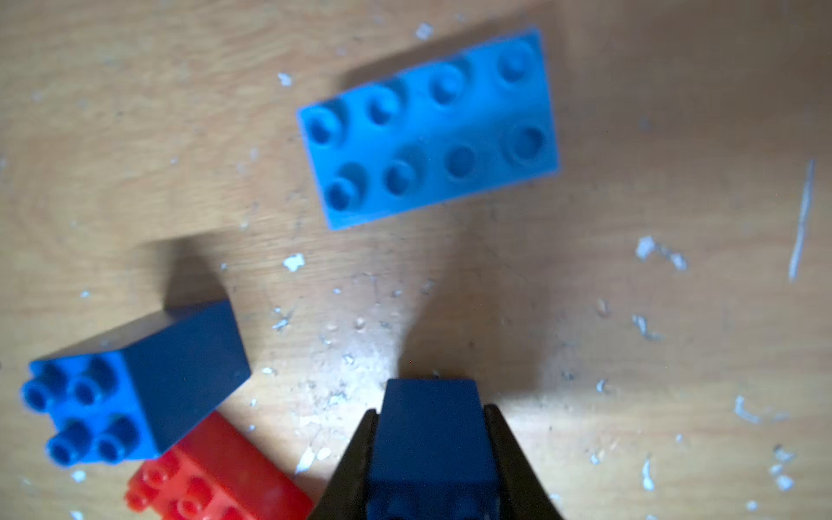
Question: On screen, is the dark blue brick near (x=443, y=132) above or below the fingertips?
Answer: Above.

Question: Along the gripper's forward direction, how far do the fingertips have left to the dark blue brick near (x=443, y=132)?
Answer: ~1.7 cm.

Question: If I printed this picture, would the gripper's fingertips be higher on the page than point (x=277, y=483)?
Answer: Yes.

